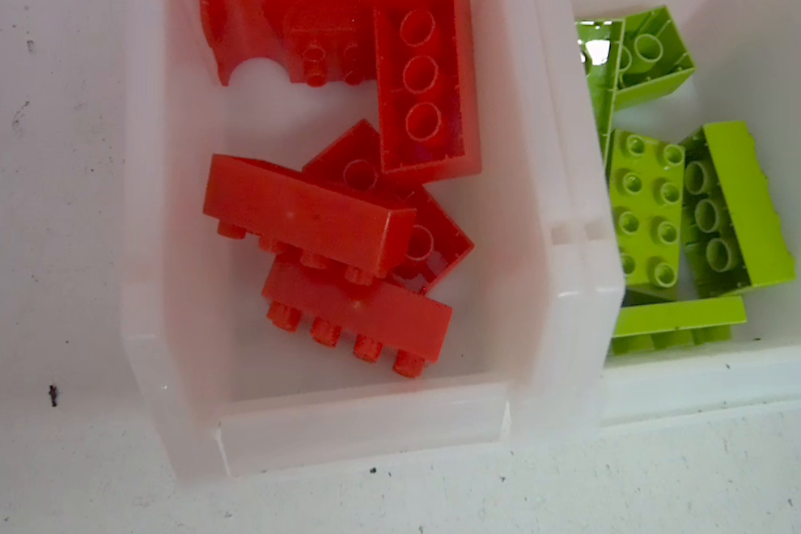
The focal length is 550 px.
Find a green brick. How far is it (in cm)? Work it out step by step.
Position in the image: (731, 229)
Endpoints: (699, 129), (749, 289)
Span in the image = √((749 − 699)² + (289 − 129)²) = 168 px
Real span ≈ 6.4 cm
Depth = focal length × real span / span in the image = 550 × 6.4 / 168 = 21.0 cm
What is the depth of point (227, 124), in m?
0.229
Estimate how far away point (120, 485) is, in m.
0.196
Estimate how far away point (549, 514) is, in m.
0.211
